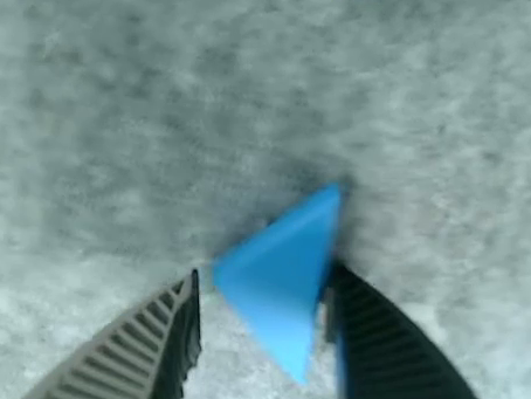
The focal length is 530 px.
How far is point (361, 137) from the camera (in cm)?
11.2
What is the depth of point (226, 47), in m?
0.106
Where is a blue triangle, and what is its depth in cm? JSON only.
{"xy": [269, 277], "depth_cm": 11.3}
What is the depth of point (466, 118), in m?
0.109
